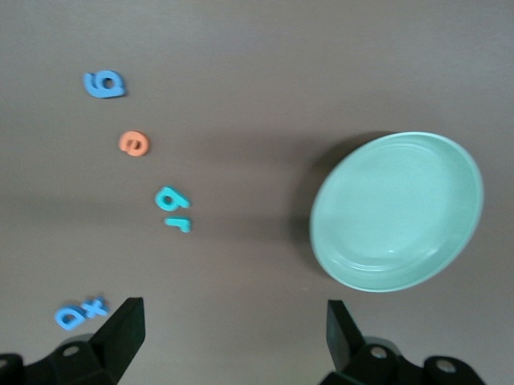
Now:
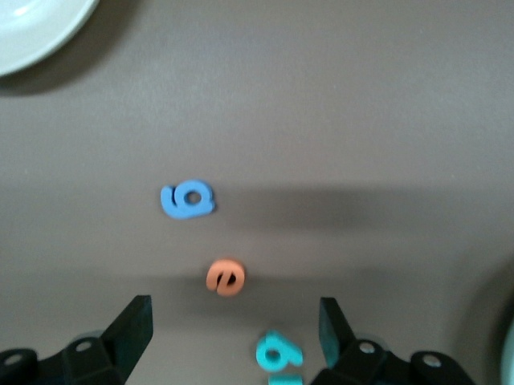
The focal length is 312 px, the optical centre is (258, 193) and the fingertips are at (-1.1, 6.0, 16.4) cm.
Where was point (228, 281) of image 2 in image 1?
[136, 146]
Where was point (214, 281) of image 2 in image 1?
[124, 144]
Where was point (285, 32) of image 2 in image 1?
out of view
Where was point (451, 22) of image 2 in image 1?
out of view
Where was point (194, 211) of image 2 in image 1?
[109, 93]
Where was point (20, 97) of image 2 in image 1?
out of view
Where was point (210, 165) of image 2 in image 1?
[121, 60]
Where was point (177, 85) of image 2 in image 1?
out of view
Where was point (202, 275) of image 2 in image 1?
[115, 140]
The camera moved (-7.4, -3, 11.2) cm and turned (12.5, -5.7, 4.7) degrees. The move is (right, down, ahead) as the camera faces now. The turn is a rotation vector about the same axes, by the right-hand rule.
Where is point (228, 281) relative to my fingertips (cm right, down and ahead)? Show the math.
Match in image 1: (136, 146)
Lens distortion: small
Without the rotation = (136, 146) rotated by (-12.5, 5.7, -4.7) degrees = (171, 223)
Shift in y = 223 - 281 = -58 px
Pixels from centre = 223 - 193 = 30 px
Depth = (focal length · move down - pixels from centre · move ahead) / shift = (312 · (-3) - 30 · 11.2) / (-58) = (-936 - 336) / (-58) = -1272 / (-58) = 21.9 cm
Right of the camera = (x - centre x) · depth / focal length = (228 - 258) · 21.9 / 312 = -2.1 cm
Down from the camera = (y - centre y) · depth / focal length = (281 - 193) · 21.9 / 312 = 6.2 cm
From the fingertips = (right, down, depth) - fingertips = (-2.1, 6.2, 21.9) - (-1.1, 6.0, 16.4) = (-1.0, 0.2, 5.5) cm
Between the fingers? no
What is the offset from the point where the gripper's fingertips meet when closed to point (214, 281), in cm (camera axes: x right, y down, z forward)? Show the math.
Match in image 1: (124, 144)
Lens distortion: small
Without the rotation = (124, 144) rotated by (-12.5, 5.7, -4.7) degrees = (160, 222)
Shift in y = 222 - 281 = -59 px
Pixels from centre = 222 - 193 = 29 px
Depth = (focal length · move down - pixels from centre · move ahead) / shift = (312 · (-3) - 29 · 11.2) / (-59) = (-936 - 324.8) / (-59) = -1260.8 / (-59) = 21.4 cm
Right of the camera = (x - centre x) · depth / focal length = (214 - 258) · 21.4 / 312 = -3.0 cm
Down from the camera = (y - centre y) · depth / focal length = (281 - 193) · 21.4 / 312 = 6.0 cm
From the fingertips = (right, down, depth) - fingertips = (-3.0, 6.0, 21.4) - (-1.1, 6.0, 16.4) = (-1.9, 0.0, 5.0) cm
Between the fingers? no
